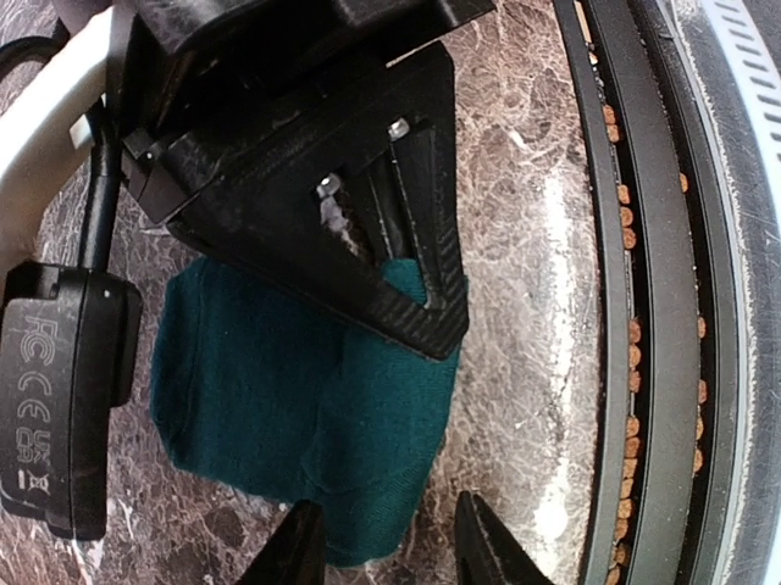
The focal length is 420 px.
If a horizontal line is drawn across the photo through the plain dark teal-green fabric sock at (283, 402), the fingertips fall below it.
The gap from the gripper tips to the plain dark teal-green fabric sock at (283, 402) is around 5.7 centimeters.
